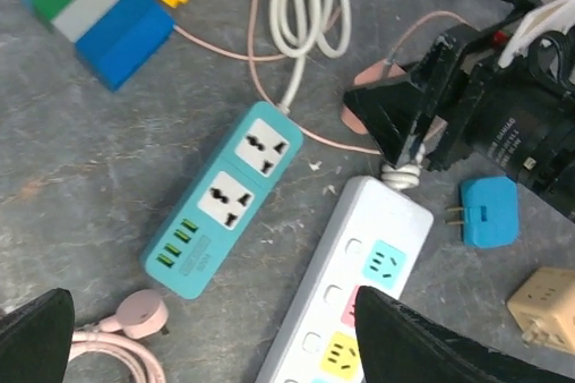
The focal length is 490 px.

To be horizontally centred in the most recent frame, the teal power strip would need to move right.
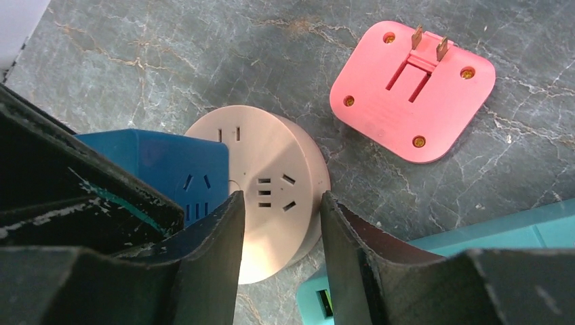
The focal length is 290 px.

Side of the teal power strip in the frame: right.
